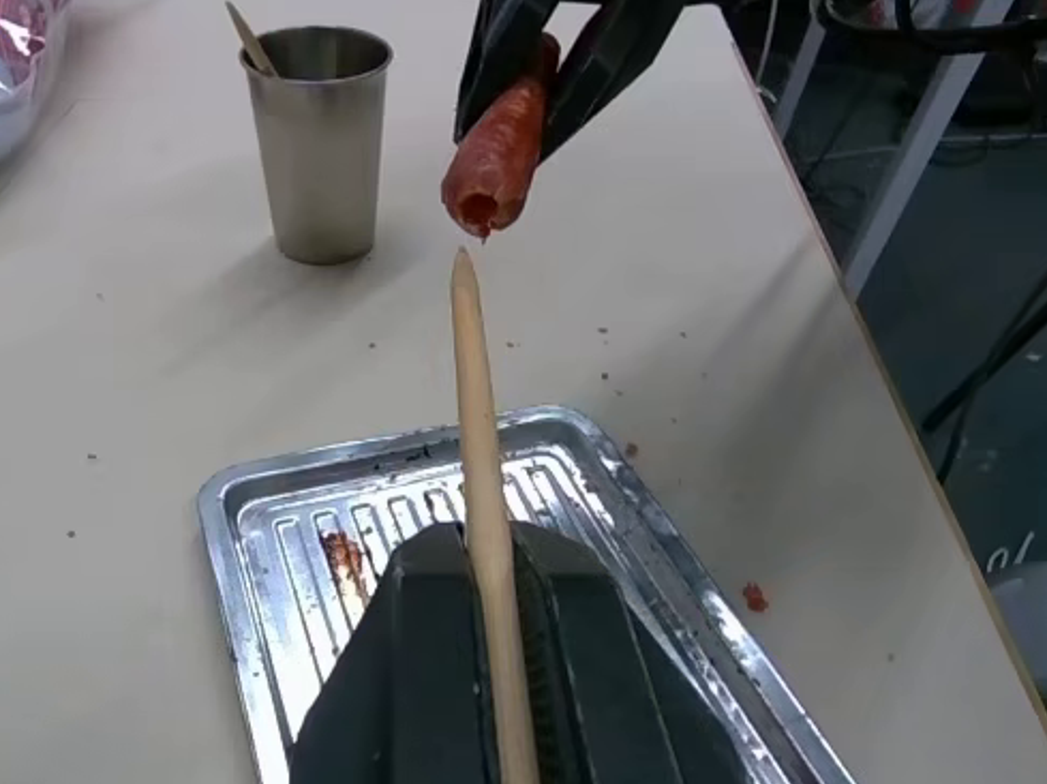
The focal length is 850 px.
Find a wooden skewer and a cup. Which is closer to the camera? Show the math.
Wooden skewer: pixel (489, 602), depth ≈ 7.9 cm
Cup: pixel (320, 142), depth ≈ 34.7 cm
Depths: 7.9 < 34.7
Answer: wooden skewer
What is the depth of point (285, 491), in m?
0.277
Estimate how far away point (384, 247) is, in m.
0.394
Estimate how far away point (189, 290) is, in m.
0.364
